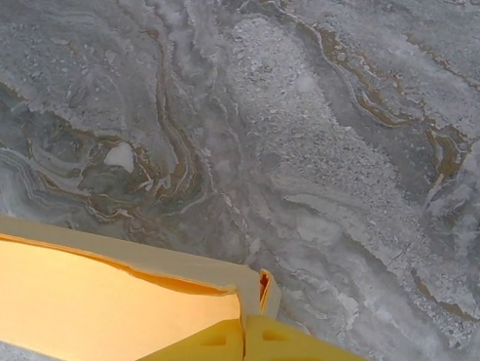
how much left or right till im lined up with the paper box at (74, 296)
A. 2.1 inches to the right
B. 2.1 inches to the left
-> B. 2.1 inches to the left
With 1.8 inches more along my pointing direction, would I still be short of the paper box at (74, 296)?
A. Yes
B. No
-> B. No
